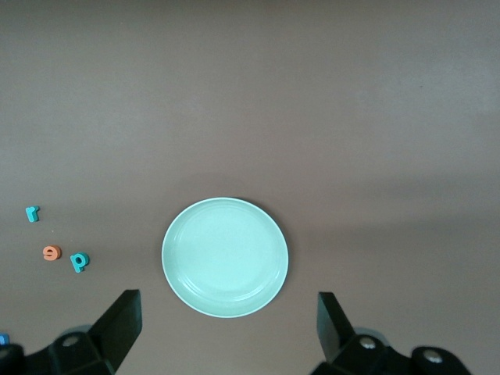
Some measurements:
<question>To get my fingers lined up with the plate located at (x=224, y=251), which way and how far do I move sideways?
A: left: 0.03 m
B: right: 0.03 m</question>
<answer>A</answer>
<question>How much reach is still needed along the approach axis to get level with the plate located at (x=224, y=251)?
A: 0.08 m
B: 0.32 m
C: 0.16 m
D: 0.63 m</question>
<answer>B</answer>
